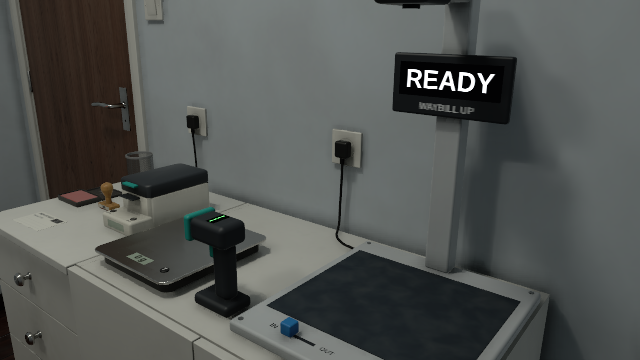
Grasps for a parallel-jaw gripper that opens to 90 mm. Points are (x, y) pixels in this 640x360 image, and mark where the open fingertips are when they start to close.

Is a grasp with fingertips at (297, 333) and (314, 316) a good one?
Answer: No

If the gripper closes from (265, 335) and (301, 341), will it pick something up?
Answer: No

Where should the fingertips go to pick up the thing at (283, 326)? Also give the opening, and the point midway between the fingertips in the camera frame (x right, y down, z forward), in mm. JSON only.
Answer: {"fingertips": [[275, 335], [303, 327]], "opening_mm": 47, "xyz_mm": [-47, 236, 777]}

